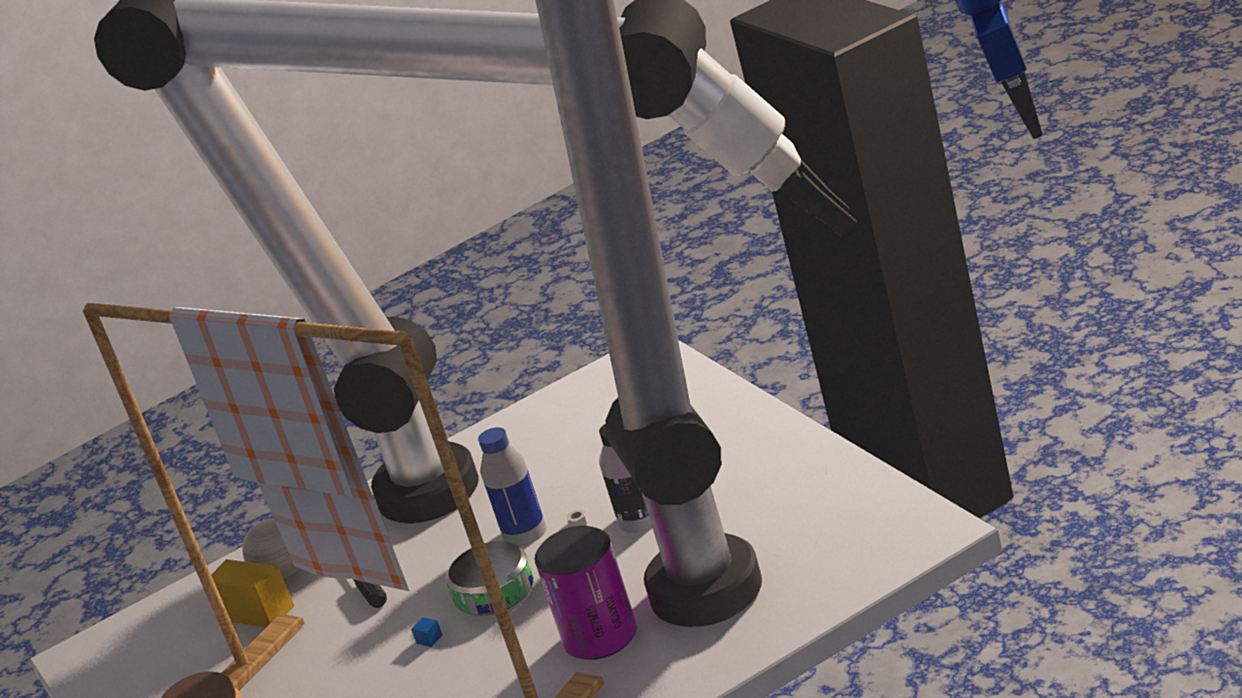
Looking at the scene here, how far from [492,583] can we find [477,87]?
3.28 meters

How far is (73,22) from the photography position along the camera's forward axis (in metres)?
4.43

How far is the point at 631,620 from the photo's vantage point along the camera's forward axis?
202.7 cm

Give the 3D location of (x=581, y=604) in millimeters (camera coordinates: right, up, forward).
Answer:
(-37, -239, 1986)

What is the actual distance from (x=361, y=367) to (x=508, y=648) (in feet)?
1.49

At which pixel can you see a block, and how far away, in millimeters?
[251,591], 2188 millimeters

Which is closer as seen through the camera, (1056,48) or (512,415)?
(512,415)

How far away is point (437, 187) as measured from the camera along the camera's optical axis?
503.5 centimetres

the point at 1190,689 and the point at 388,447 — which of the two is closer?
the point at 388,447

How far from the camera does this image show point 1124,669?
126.31 inches

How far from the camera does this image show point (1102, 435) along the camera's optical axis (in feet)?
12.29

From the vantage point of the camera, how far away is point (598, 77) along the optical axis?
70.16 inches

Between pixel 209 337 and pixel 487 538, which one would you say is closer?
pixel 209 337

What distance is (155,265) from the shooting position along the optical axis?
469.2 centimetres

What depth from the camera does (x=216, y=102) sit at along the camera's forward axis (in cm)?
211.9

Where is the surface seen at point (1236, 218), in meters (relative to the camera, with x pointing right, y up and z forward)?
(1.236, 0.262, 4.276)

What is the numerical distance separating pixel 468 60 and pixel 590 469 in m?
0.52

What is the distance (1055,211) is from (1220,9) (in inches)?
39.62
